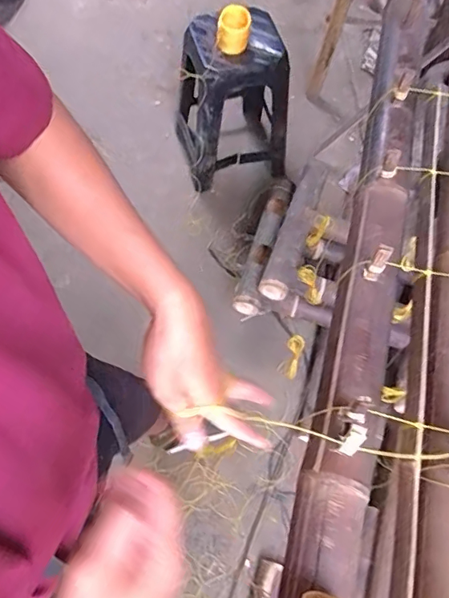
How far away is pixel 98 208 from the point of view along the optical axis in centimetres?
39.4

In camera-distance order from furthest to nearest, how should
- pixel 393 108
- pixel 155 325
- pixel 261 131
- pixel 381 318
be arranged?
1. pixel 261 131
2. pixel 393 108
3. pixel 381 318
4. pixel 155 325

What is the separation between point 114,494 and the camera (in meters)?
0.283

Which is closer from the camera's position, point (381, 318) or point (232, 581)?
point (381, 318)

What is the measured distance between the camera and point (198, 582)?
1.259 metres

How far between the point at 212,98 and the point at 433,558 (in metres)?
1.455

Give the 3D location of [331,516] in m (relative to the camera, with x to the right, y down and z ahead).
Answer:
(0.106, 0.215, 0.469)

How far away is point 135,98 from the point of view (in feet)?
7.355

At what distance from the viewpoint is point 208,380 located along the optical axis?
408mm

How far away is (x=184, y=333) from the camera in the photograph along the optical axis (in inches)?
15.40

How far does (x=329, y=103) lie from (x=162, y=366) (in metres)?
2.015

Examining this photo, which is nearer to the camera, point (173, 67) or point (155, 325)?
point (155, 325)

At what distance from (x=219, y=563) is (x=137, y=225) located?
1183 mm

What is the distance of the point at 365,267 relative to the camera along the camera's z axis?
1.984 feet

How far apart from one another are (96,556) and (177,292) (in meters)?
0.197

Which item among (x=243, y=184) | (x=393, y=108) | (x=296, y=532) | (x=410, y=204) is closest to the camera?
(x=296, y=532)

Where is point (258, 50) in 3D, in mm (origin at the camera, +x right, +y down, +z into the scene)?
(103, -766, 1598)

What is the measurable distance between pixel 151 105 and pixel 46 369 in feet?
6.525

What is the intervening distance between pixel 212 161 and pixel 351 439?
1.505 meters

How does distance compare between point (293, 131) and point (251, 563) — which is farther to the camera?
point (293, 131)

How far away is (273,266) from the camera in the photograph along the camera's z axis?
59.50 inches

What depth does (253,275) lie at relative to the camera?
1548mm

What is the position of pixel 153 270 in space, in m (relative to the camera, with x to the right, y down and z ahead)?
(-0.056, -0.022, 0.384)
